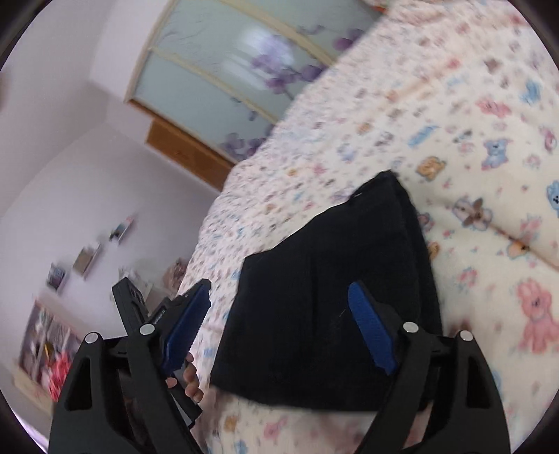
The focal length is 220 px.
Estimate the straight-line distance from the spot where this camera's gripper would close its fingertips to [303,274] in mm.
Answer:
127

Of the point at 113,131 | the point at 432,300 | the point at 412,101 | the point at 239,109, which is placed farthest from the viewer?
the point at 113,131

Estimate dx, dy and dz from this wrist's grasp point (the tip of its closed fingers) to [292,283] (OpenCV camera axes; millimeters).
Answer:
(16, 32, 133)

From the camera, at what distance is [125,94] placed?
5.949ft

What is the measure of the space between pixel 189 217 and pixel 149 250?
0.815 m

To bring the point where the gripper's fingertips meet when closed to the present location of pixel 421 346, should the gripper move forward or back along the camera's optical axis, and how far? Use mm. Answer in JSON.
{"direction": "back", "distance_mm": 72}

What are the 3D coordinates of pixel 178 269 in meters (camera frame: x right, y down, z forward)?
(-1.125, 0.469, 2.203)

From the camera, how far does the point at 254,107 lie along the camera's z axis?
6.521ft

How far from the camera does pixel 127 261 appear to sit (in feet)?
7.003

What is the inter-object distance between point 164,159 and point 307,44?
2870 millimetres

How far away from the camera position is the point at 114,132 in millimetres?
2654

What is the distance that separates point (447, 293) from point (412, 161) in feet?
0.538

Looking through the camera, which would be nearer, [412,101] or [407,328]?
[407,328]

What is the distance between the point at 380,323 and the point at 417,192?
0.175m

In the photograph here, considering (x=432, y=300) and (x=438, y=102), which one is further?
(x=438, y=102)

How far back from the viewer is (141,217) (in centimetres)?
251.0

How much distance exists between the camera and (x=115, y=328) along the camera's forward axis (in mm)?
1670

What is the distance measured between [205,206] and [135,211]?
1.160 meters

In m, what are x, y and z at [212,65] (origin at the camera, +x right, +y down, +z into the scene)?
(-0.671, -1.643, 1.654)

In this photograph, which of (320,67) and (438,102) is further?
(320,67)

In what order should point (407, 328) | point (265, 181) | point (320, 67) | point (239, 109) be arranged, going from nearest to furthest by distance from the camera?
point (407, 328), point (265, 181), point (320, 67), point (239, 109)

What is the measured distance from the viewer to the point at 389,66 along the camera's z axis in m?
0.391

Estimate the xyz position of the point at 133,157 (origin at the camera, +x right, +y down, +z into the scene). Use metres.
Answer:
(-2.344, -1.144, 2.783)

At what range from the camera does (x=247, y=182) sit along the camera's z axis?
1025mm

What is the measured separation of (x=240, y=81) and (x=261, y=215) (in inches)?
74.66

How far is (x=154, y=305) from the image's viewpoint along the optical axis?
196.6cm

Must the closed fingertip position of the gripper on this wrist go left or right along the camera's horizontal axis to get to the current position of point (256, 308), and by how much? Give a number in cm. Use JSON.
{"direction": "left", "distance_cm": 3.3}
